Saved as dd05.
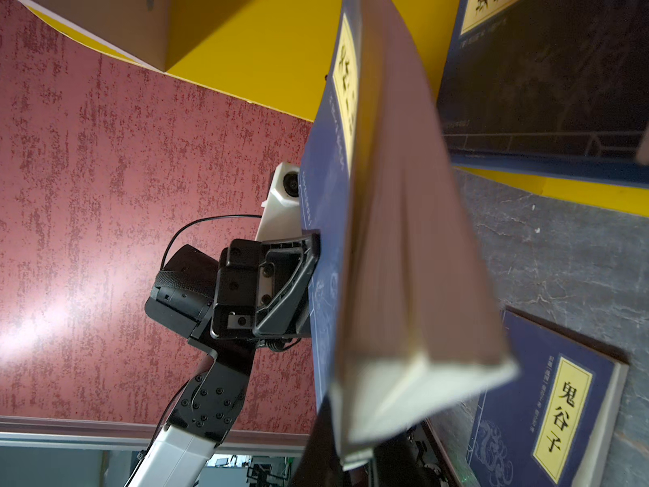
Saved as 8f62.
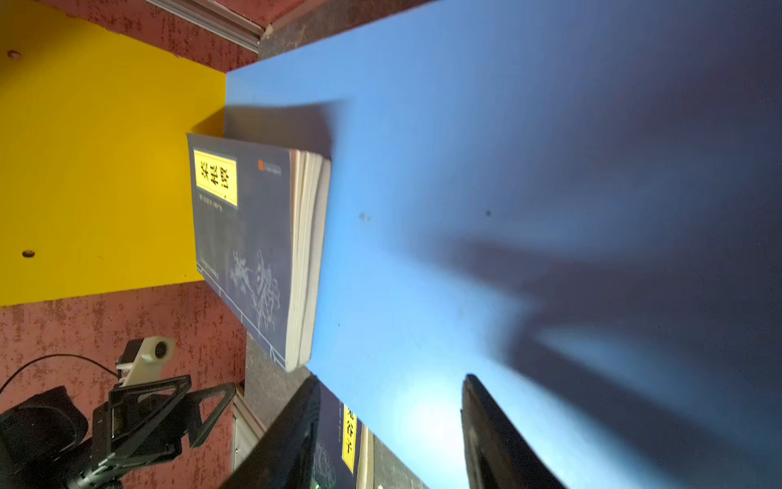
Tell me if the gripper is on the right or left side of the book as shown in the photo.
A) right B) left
A
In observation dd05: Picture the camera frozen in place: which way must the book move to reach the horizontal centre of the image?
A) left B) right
A
